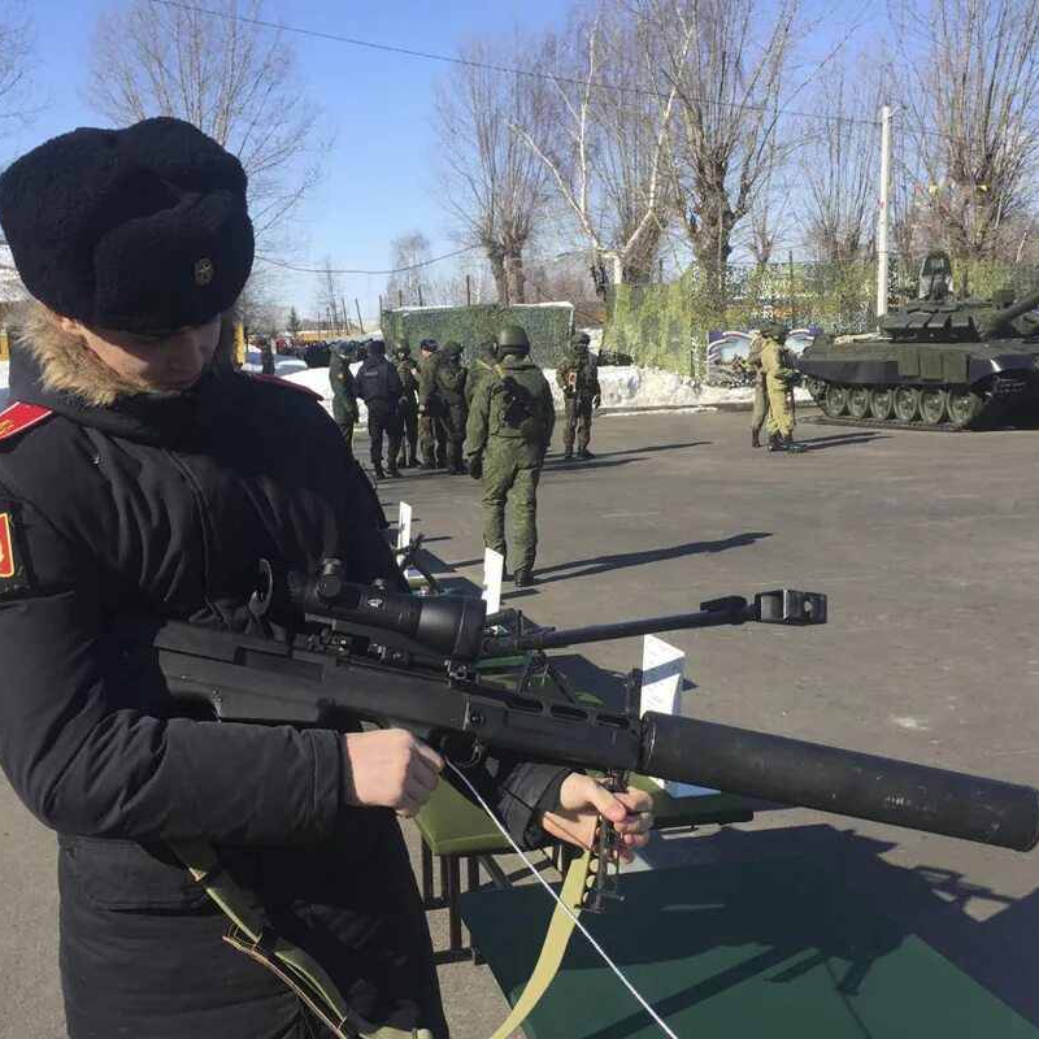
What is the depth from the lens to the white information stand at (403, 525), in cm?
702.7
